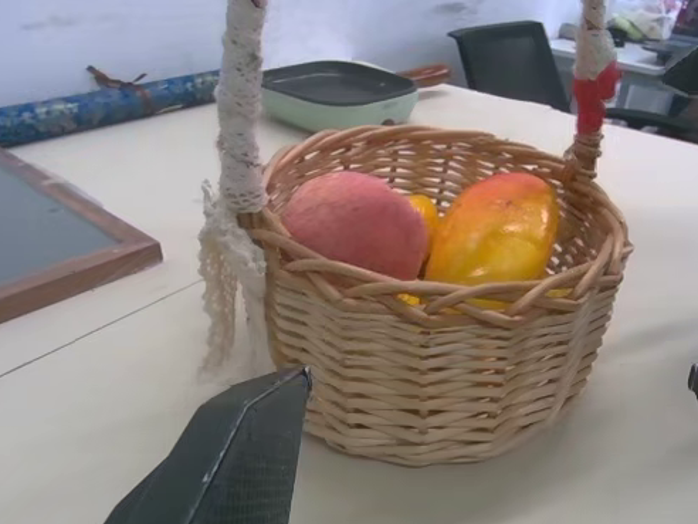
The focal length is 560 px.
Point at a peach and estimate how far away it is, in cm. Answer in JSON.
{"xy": [345, 213], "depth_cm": 24.5}
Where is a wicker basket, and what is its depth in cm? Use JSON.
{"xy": [453, 377], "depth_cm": 23.1}
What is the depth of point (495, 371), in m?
0.24
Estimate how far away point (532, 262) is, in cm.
26.3
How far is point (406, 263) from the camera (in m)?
0.26
